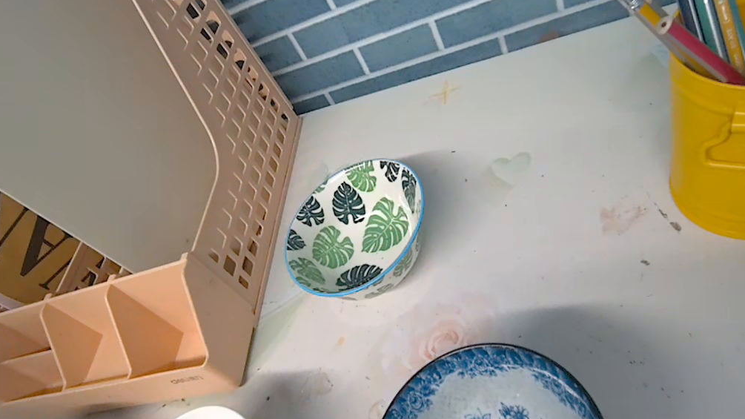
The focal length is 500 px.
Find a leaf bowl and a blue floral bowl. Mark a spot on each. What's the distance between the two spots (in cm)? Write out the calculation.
Leaf bowl: pixel (353, 234), depth ≈ 45.0 cm
Blue floral bowl: pixel (497, 414), depth ≈ 28.2 cm
Offset across the image ≈ 12.9 cm
Depth offset = 45.0 - 28.2 = 16.8 cm
Distance = sqrt(offset across the image^2 + depth offset^2) = sqrt(12.9^2 + 16.8^2) = 21.2 cm
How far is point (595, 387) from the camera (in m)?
0.302
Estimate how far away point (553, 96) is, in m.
0.456
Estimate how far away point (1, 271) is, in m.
0.464
